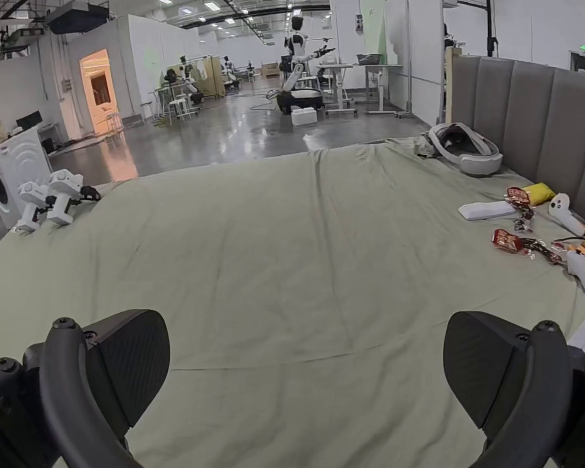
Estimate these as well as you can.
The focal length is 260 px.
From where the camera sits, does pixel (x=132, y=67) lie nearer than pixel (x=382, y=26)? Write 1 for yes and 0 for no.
0

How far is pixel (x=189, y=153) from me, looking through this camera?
3.07 meters

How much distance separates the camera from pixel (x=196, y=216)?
0.65 meters

